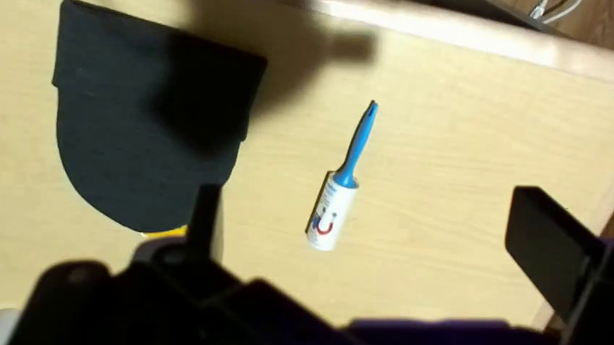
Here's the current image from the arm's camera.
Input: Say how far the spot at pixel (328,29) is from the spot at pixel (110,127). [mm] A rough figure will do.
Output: 233 mm
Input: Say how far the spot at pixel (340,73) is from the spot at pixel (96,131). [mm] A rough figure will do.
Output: 248 mm
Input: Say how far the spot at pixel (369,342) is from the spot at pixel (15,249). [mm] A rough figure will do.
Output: 621 mm
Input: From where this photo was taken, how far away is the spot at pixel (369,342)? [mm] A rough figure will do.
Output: 90 mm
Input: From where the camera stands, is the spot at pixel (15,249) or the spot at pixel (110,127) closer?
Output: The spot at pixel (110,127)
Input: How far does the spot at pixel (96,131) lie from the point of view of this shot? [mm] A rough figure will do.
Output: 511 mm
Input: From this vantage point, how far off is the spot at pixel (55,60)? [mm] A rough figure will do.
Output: 477 mm
